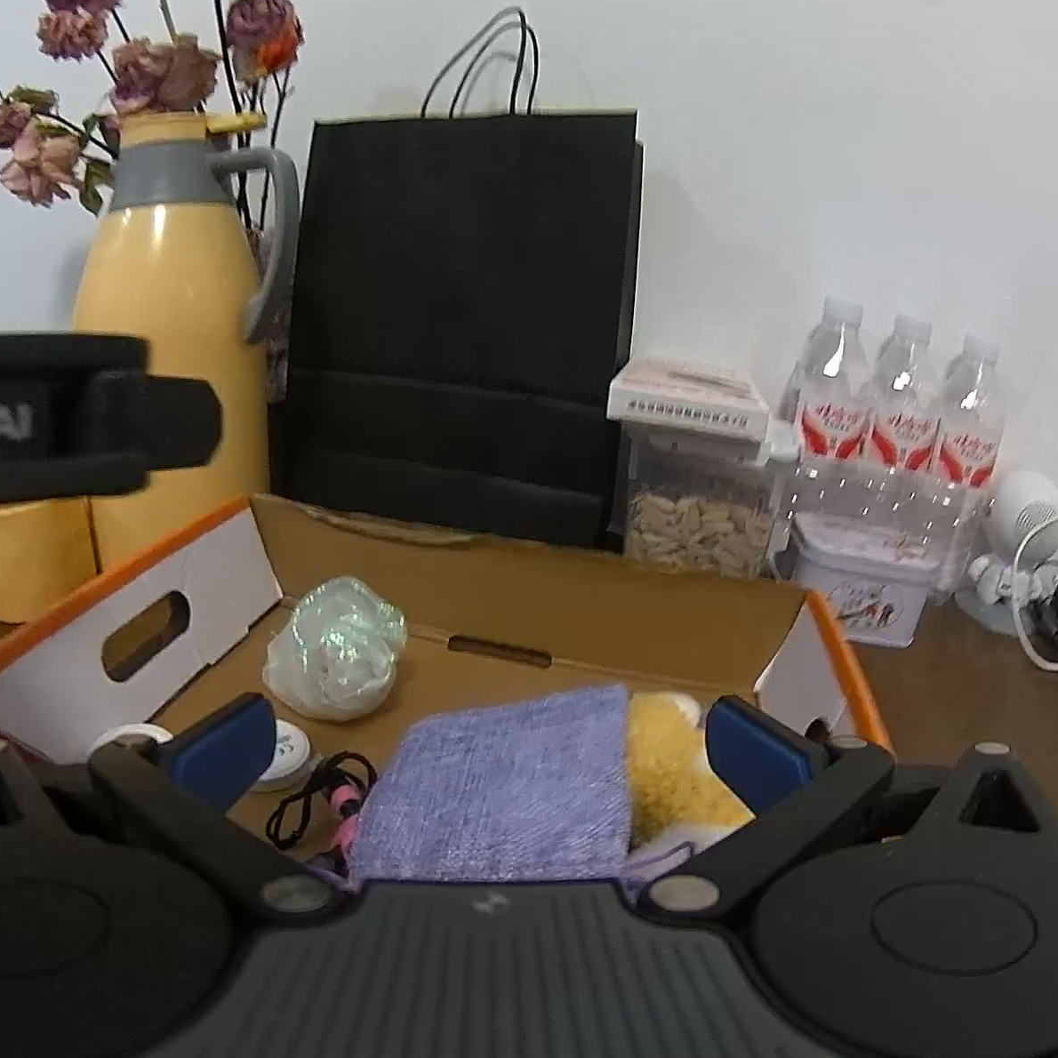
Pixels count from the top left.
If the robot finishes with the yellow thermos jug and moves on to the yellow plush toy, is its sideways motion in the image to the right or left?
right

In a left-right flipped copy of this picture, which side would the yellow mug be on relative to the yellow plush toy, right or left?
right

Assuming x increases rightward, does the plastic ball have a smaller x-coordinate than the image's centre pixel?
yes

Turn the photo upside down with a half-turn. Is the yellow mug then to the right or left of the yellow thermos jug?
right

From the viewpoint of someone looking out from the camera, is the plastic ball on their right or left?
left

